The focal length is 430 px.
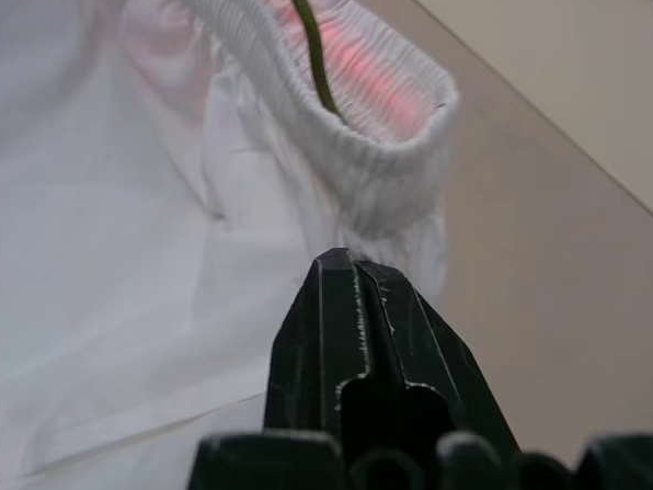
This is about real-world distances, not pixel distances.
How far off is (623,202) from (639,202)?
12 mm

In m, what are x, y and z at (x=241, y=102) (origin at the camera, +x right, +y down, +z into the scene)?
(-0.027, -0.045, 0.137)

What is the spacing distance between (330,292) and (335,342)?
0.011 meters

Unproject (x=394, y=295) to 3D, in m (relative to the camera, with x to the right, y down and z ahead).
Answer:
(0.011, 0.008, 0.073)

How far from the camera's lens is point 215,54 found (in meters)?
0.143

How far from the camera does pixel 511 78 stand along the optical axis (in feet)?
0.954

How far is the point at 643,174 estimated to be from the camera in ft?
0.923

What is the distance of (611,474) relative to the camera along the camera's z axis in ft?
0.160

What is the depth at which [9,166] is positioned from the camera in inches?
7.44

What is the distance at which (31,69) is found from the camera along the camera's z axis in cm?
20.7

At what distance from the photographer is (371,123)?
0.102 meters

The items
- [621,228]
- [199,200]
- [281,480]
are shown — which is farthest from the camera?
[621,228]

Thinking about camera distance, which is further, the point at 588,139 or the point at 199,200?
the point at 588,139

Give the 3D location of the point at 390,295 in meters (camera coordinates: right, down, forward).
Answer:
(0.011, 0.008, 0.072)

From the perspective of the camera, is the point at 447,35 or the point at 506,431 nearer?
the point at 506,431

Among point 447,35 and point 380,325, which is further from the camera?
point 447,35

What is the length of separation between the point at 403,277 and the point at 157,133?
0.491ft

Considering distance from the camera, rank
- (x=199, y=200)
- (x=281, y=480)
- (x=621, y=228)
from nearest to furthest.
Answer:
(x=281, y=480) → (x=199, y=200) → (x=621, y=228)

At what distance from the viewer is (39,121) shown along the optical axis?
0.199 metres

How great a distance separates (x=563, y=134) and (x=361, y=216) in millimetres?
245

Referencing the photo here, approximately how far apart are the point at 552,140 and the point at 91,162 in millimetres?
265

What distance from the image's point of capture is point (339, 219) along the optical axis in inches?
3.92
